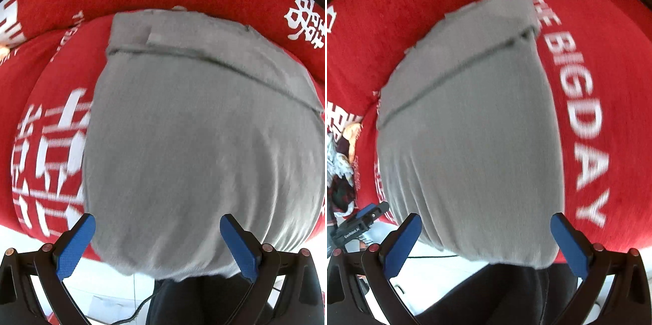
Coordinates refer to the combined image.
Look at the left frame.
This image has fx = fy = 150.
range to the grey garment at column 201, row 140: 157 mm
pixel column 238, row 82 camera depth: 175 mm
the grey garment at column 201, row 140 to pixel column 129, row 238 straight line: 128 mm
